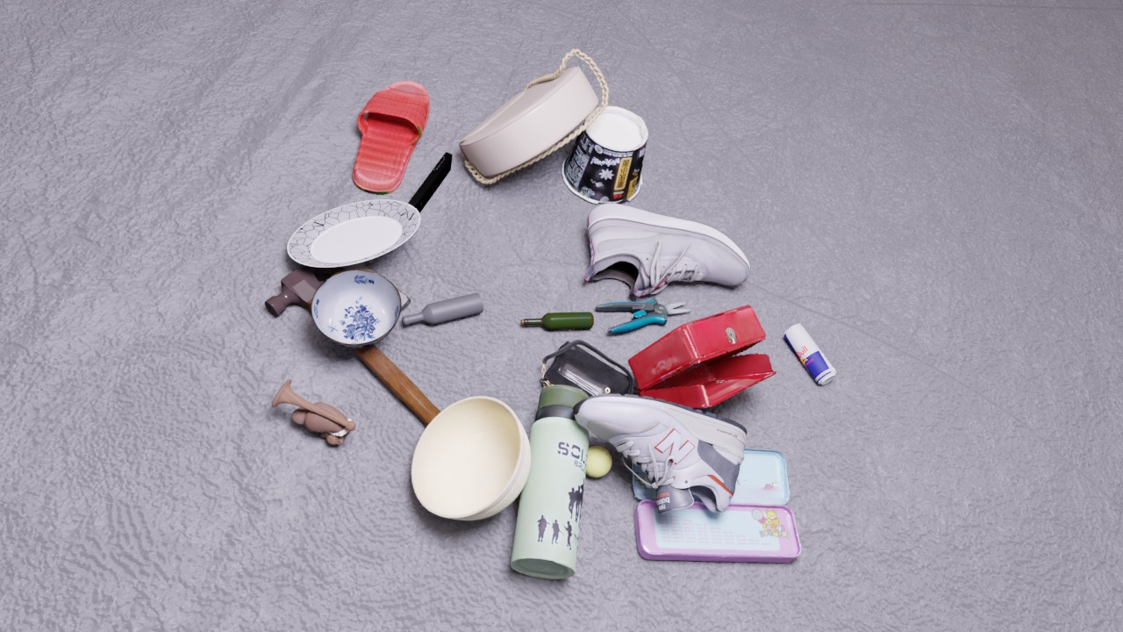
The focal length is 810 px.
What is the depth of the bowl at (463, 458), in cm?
96.4
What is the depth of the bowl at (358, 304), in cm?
104.7
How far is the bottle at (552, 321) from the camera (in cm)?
115.3
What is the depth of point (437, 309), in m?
1.11
